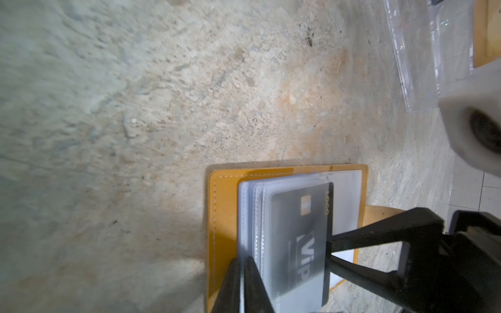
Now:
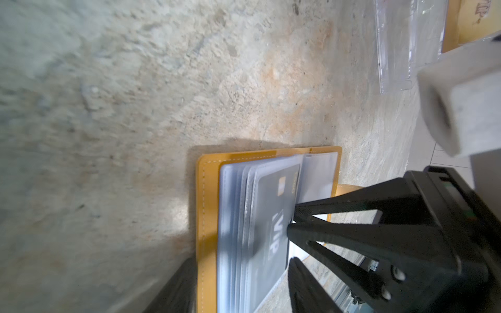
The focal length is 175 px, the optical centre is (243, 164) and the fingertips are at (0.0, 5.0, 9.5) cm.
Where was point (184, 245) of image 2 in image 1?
[203, 266]
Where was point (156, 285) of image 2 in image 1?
[175, 305]
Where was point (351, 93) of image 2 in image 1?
[373, 113]
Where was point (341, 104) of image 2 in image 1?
[364, 124]
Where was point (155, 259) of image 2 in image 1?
[175, 279]
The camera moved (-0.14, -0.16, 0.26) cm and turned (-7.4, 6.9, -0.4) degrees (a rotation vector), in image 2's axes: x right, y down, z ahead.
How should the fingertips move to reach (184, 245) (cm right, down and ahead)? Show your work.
In image 1: (203, 266)
Lens distortion: small
Without the rotation = (203, 266) rotated by (7.4, -6.9, 0.4) degrees = (183, 240)
Parallax in y = 240 - 245 = -5 px, too small to triangulate
Estimated depth ≈ 8.6 cm
Right of the camera ≈ -2.9 cm
Down from the camera ≈ 3.7 cm
From the fingertips = (right, down, depth) - fingertips = (-2.9, 3.7, 8.6) - (0.0, 5.0, 9.5) = (-2.9, -1.3, -0.9) cm
Would closing now pinch that exact spot? maybe
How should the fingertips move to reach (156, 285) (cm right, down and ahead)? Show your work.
In image 1: (175, 305)
Lens distortion: small
Without the rotation = (175, 305) rotated by (7.4, -6.9, 0.4) degrees = (156, 277)
Parallax in y = 277 - 285 = -8 px, too small to triangulate
Estimated depth ≈ 8.1 cm
Right of the camera ≈ -4.0 cm
Down from the camera ≈ 5.2 cm
From the fingertips = (right, down, depth) - fingertips = (-4.0, 5.2, 8.1) - (0.0, 5.0, 9.5) = (-4.0, 0.2, -1.4) cm
Would closing now pinch that exact spot? maybe
